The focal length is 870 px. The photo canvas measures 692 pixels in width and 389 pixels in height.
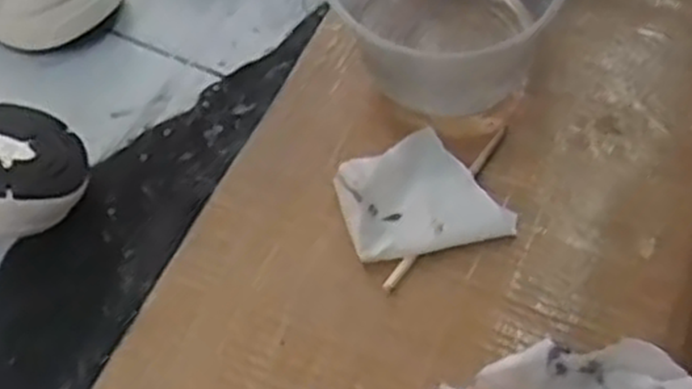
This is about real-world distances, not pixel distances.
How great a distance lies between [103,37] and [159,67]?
4.8cm

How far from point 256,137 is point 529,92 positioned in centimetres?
16.7

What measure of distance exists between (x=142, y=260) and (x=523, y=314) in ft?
0.73

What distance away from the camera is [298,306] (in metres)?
0.46

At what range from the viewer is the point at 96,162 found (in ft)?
1.86

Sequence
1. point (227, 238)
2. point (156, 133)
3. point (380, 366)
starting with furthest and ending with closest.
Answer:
point (156, 133) > point (227, 238) > point (380, 366)

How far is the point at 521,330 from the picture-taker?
1.452ft

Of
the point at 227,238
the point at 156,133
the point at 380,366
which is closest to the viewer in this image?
the point at 380,366

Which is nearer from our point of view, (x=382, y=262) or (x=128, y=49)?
(x=382, y=262)

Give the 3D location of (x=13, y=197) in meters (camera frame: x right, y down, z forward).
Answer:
(-0.175, 0.002, 0.482)

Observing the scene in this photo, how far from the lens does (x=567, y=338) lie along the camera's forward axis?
441 mm

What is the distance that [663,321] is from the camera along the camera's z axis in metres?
0.45

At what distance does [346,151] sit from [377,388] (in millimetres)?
145

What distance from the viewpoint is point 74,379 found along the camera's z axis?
0.48 m

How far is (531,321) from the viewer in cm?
44.5

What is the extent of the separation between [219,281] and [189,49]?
21.0cm

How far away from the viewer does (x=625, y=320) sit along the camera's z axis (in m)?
0.45

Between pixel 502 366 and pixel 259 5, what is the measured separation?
33.0 cm

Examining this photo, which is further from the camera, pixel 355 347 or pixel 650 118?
pixel 650 118

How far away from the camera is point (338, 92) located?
1.757ft

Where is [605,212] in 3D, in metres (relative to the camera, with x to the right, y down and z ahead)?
(0.147, 0.010, 0.482)

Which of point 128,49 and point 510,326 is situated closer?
point 510,326

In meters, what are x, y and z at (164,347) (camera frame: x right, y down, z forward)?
(-0.090, 0.077, 0.448)
